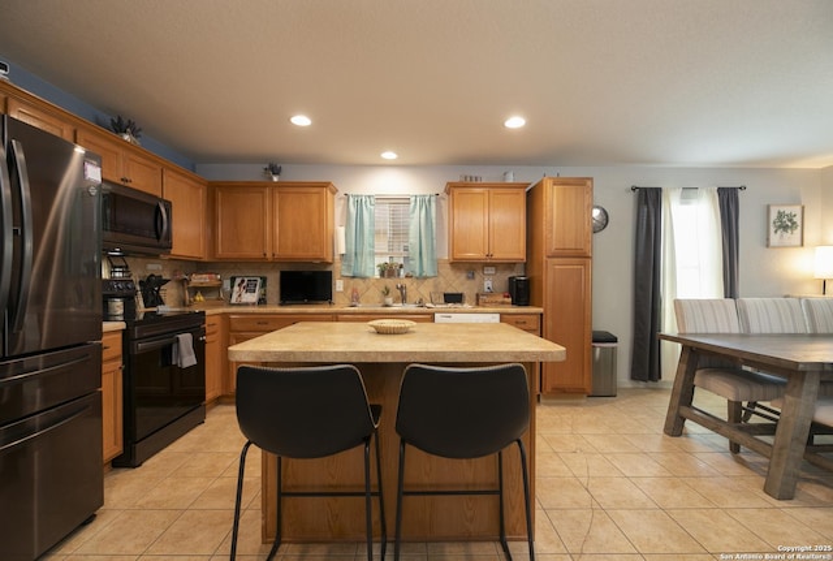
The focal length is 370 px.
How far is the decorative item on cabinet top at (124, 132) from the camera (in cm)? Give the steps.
Endpoints: (108, 122), (140, 143)
Real size ≈ 30.5 cm
Apparent size = √((140 − 108)² + (143 − 122)²) = 38 px
Depth = focal length × real size ÷ apparent size = 370 × 30.5 ÷ 38 = 297.0 cm
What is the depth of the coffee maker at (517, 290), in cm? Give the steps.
Endpoints: (519, 275), (519, 306)
Real size ≈ 34.6 cm
Apparent size = 306 − 275 = 31 px
Depth = focal length × real size ÷ apparent size = 370 × 34.6 ÷ 31 = 413.0 cm
